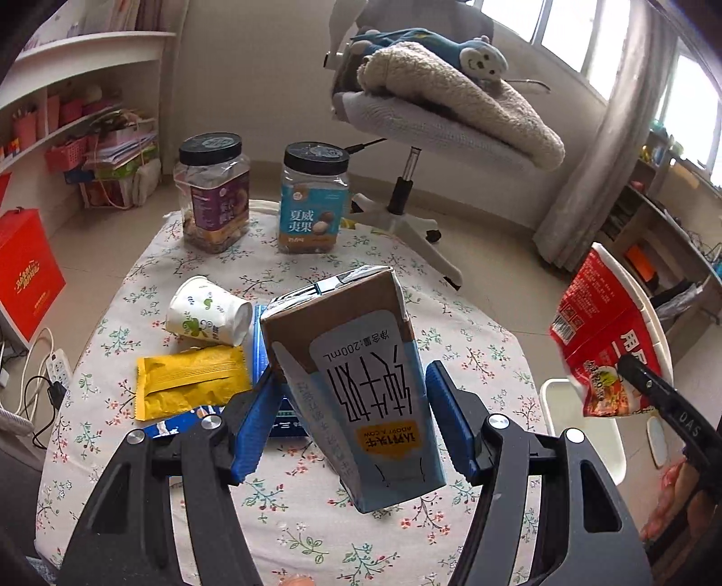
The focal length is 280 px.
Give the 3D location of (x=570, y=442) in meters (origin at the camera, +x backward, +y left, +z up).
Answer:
(-0.058, -0.067, -0.045)

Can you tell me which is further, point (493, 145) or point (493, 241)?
point (493, 241)

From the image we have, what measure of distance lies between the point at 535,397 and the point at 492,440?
14.28 inches

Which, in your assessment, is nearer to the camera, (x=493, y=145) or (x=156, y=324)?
(x=156, y=324)

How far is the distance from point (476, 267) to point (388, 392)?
110.1 centimetres

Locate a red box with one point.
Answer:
(28, 270)

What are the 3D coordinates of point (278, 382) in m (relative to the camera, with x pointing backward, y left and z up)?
(-0.103, 0.030, -0.033)

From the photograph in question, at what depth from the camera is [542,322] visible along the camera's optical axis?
93.3 cm

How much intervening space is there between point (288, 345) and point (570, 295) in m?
0.207

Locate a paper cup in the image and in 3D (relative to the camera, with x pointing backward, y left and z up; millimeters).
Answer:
(208, 311), at (-262, 154, -13)

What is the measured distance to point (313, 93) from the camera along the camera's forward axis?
0.938 m

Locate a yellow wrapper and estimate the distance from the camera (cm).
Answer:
(190, 383), 23.1 cm

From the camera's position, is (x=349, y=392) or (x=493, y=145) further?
(x=493, y=145)

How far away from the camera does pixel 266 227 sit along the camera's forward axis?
0.461 metres

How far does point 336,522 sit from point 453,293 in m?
0.446

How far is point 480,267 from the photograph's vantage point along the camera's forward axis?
3.530ft

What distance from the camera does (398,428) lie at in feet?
0.334

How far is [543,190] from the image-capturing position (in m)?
1.238

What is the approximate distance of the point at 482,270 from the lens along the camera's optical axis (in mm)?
1068

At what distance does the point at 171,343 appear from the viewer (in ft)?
0.899

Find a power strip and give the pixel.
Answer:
(59,369)
